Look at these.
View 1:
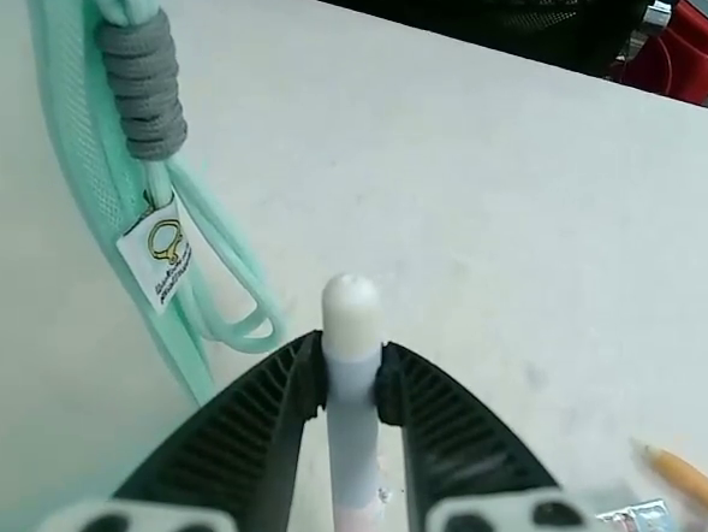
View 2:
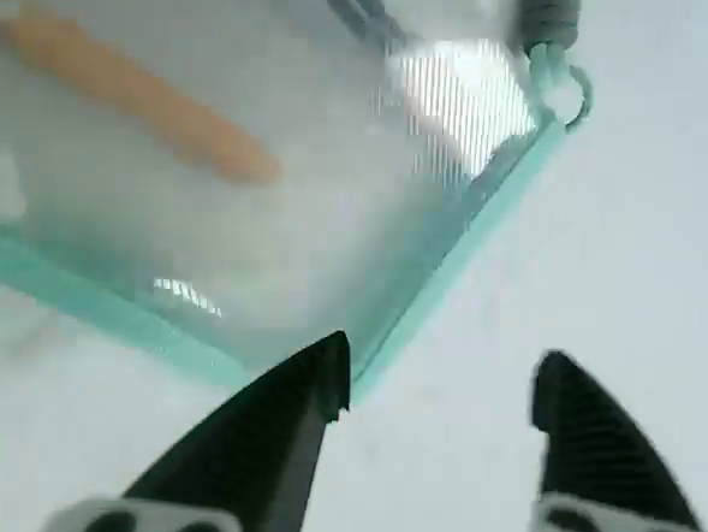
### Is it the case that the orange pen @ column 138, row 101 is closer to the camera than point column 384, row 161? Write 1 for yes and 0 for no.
1

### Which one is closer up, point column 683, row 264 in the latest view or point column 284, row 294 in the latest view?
point column 284, row 294 in the latest view

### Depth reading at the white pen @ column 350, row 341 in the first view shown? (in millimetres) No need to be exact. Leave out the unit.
124

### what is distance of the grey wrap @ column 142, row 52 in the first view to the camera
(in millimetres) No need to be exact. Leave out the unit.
118

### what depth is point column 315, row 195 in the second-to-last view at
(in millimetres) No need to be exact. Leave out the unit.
310

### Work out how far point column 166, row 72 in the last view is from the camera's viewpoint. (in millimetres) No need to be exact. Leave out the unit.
148

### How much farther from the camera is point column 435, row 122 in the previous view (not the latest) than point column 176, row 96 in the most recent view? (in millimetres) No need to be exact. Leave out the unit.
200

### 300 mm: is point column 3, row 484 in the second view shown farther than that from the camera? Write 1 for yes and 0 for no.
0

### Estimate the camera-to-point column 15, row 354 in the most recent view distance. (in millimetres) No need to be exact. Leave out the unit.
154

